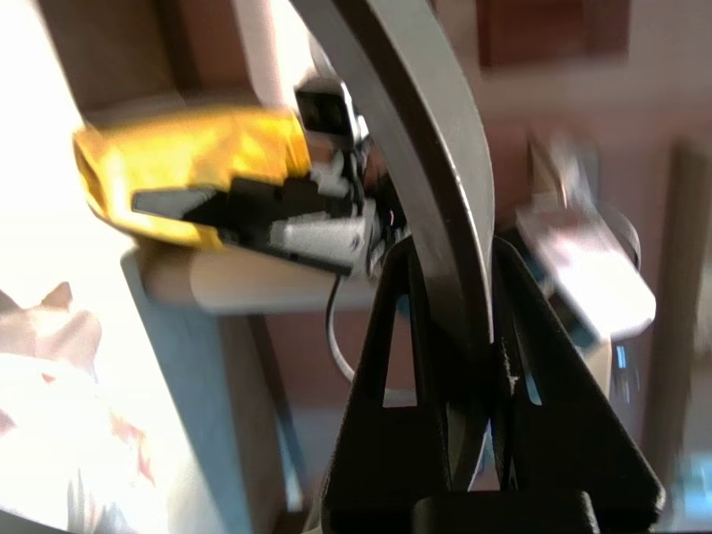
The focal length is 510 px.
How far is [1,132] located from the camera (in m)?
0.76

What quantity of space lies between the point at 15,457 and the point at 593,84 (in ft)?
3.73

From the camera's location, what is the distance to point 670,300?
1074mm

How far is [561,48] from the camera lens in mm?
1009

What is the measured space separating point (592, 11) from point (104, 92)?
94.0 centimetres

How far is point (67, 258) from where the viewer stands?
858 mm

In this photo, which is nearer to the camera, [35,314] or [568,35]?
[35,314]

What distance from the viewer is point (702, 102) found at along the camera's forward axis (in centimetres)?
99.8

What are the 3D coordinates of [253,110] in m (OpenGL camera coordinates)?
(-0.162, 0.253, -0.843)

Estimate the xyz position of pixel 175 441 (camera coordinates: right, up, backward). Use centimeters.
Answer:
(-37.2, -36.2, -109.3)

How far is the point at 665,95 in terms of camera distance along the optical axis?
1.01m

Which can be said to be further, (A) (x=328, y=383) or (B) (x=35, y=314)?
(A) (x=328, y=383)

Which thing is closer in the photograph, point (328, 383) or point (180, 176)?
point (180, 176)

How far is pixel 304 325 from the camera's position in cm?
136.3

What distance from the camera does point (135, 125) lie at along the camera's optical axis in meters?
0.88

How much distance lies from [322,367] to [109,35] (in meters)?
0.88

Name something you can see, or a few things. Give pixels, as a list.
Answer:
- hoop (442,142)

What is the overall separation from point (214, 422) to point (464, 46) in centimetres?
101.5
